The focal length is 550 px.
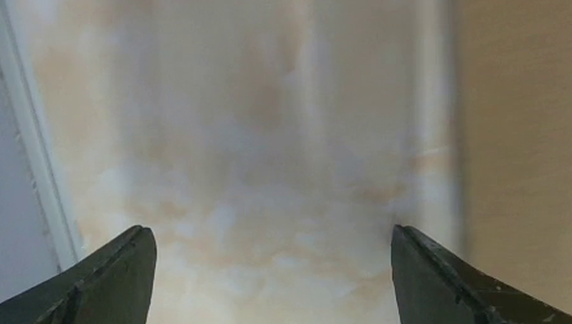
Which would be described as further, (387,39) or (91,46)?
(91,46)

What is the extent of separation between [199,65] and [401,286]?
79 mm

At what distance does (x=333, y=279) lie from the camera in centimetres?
16.5

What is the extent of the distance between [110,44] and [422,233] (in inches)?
3.94

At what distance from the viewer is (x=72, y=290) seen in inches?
3.71

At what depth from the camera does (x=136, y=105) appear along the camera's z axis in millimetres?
161

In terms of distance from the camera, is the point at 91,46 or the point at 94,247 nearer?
the point at 91,46

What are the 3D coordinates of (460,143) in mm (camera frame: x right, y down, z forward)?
(43, -5, 137)

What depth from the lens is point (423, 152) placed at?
5.56 inches

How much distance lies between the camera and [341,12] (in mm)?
133

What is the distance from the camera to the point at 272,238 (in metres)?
0.166

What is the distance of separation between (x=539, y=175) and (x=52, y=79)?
0.460ft

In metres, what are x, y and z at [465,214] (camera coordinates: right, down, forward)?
(0.047, 0.014, 0.145)

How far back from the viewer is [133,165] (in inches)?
6.68

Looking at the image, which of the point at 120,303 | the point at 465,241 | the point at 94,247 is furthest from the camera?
the point at 94,247

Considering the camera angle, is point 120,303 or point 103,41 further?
point 103,41

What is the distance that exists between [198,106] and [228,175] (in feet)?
0.072

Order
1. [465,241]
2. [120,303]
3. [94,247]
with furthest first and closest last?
[94,247] > [465,241] > [120,303]

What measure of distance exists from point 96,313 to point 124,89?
0.080 meters

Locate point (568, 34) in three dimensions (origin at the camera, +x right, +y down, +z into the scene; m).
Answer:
(0.062, -0.028, 0.120)

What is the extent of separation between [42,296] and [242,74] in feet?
0.255

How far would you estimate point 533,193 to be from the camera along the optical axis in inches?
5.39

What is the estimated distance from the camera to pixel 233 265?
17.4 centimetres
